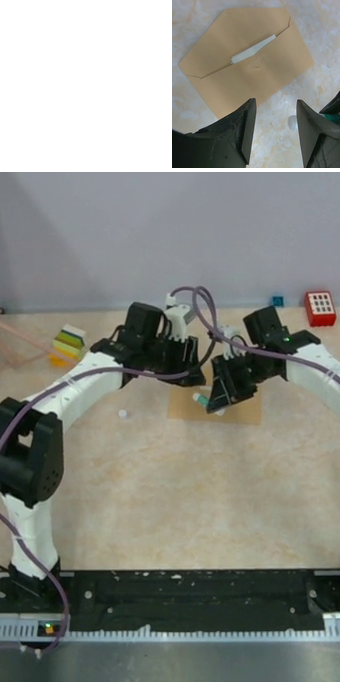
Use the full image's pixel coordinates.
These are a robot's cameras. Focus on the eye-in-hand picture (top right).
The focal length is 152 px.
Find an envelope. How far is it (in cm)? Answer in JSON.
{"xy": [259, 78], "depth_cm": 27.9}
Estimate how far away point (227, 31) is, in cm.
25.6
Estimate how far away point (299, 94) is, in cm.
31.5
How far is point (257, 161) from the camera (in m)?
0.280
